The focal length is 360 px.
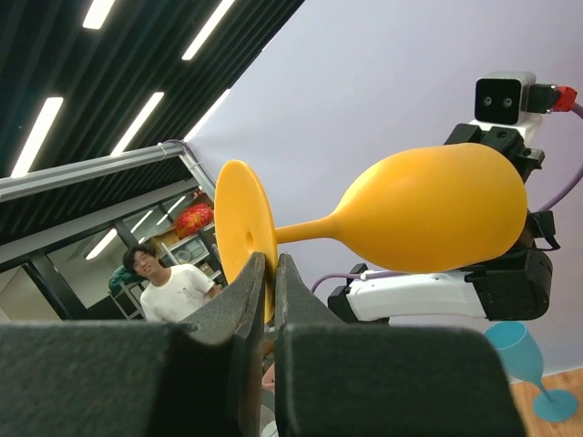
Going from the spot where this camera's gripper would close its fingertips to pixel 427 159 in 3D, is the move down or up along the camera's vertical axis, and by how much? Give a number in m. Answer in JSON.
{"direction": "up", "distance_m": 0.049}

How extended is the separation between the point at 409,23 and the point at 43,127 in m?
2.460

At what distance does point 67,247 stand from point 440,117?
4.709 meters

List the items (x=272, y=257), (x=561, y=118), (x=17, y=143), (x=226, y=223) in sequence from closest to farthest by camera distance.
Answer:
(x=272, y=257), (x=226, y=223), (x=561, y=118), (x=17, y=143)

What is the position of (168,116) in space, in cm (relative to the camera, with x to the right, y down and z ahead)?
(-116.3, -96.3, 339.6)

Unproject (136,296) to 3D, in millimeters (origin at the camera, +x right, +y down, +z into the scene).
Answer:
(-1927, 1012, 4449)

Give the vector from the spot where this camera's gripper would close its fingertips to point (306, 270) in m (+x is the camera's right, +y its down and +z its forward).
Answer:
(0.056, 0.134, 0.846)

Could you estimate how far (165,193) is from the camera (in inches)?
185.20

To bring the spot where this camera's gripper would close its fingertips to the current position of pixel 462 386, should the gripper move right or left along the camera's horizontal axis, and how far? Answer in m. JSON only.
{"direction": "right", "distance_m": 0.021}

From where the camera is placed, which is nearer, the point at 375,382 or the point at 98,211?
the point at 375,382

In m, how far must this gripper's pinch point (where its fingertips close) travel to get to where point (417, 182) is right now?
0.086

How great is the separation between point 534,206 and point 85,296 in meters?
4.713

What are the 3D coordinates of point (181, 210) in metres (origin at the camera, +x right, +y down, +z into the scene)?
(-1.425, -0.071, 4.709)

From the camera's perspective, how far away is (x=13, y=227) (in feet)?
11.613

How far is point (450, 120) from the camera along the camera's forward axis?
2.339 feet

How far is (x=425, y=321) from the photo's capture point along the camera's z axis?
0.878 metres

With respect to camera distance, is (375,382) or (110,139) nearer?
(375,382)

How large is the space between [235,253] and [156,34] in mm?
2622

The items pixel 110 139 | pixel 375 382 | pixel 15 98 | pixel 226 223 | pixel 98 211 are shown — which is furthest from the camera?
pixel 98 211

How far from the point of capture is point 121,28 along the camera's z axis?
2.108 m

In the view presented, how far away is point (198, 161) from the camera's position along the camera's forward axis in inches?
40.32

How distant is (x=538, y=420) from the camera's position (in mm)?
655

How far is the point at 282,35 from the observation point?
0.797 metres

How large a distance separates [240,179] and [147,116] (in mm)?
3308

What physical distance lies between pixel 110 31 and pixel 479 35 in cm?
214.2

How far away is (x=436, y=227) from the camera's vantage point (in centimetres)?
17.7

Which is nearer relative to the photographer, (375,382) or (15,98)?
(375,382)
